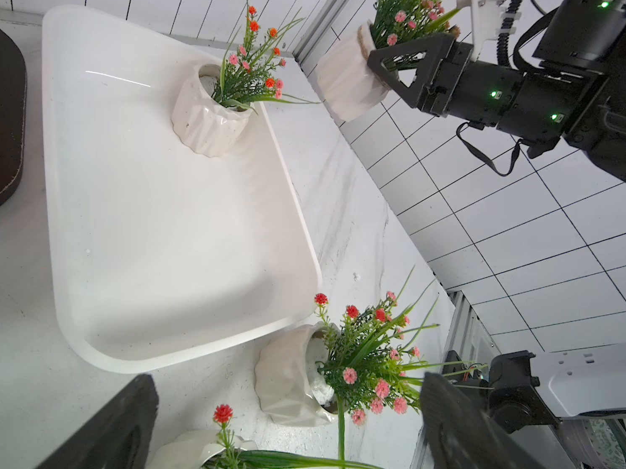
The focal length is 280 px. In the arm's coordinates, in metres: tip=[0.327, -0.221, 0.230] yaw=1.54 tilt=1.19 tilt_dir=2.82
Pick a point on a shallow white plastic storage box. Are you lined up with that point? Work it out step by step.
Shallow white plastic storage box: at (170, 235)
Spot straight below the gripper: (133, 418)
Offset right in the picture ≈ -0.008 m, after correcting for the viewing angle (in raw pixels, the point is right of the landing spot)
Offset up in the picture ≈ 0.164 m
Picture right, in the arm's axes = (cos(yaw), sin(yaw)) = (cos(1.54), sin(1.54)) = (0.031, 1.000)
Picture up, in the arm's axes = (-sin(yaw), cos(yaw)) = (-1.000, 0.031)
Move = offset right · picture right + offset up · picture up = -0.008 · (0.031, 1.000) + 0.164 · (-1.000, 0.031) = (-0.164, -0.003) m
Goal = tip + move = (0.327, -0.221) + (-0.164, -0.003) = (0.163, -0.224) m
Distance to move = √((-0.164)² + (-0.003)²) = 0.164 m
Lined up (within 0.02 m)? 0.164 ≥ 0.02, so no
